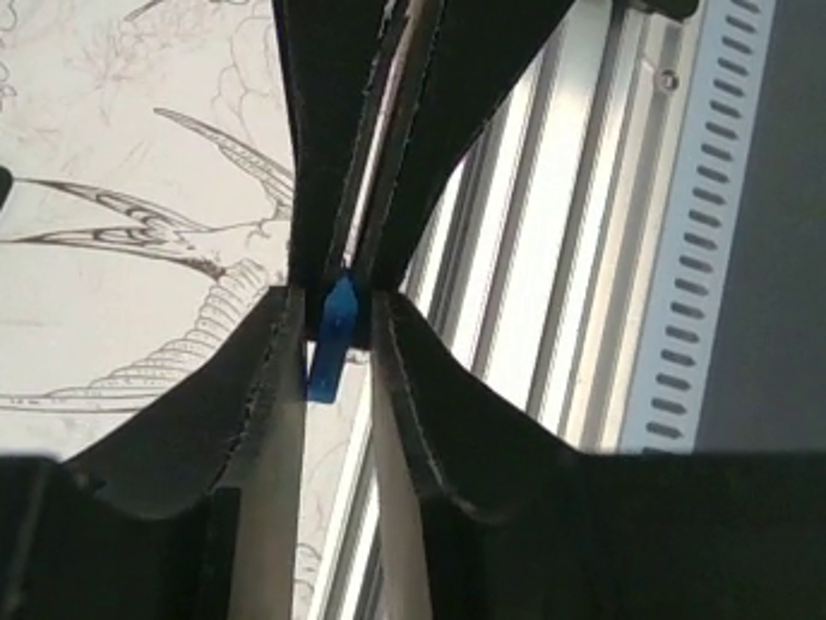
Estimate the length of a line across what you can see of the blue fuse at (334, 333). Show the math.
Real span ≈ 2.1 cm
Endpoints: (320, 403), (347, 276)
Span in pixels = √((347 - 320)² + (403 - 276)²) = 130 px
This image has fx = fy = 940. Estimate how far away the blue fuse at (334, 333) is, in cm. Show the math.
Depth = focal length × real span / span in pixels = 940 × 2.1 / 130 = 15.2 cm
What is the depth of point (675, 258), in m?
0.427
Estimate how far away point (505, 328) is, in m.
0.402
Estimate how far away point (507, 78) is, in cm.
12.4
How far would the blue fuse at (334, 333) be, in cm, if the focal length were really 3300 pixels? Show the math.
Depth = focal length × real span / span in pixels = 3300 × 2.1 / 130 = 53.3 cm
